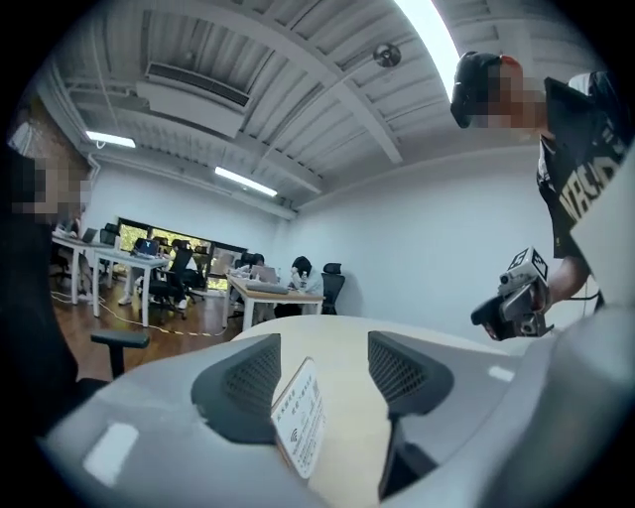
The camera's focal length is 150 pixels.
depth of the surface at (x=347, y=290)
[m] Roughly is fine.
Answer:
2.2 metres
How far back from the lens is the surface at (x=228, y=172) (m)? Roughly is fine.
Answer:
2.0 metres
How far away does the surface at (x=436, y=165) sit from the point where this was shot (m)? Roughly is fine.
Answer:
1.5 metres
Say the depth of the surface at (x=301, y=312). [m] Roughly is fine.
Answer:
1.6 metres
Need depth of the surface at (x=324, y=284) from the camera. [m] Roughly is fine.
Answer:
2.2 metres
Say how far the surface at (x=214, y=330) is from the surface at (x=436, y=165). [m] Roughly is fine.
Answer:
3.6 metres
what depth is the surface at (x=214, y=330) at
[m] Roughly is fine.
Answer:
1.6 metres
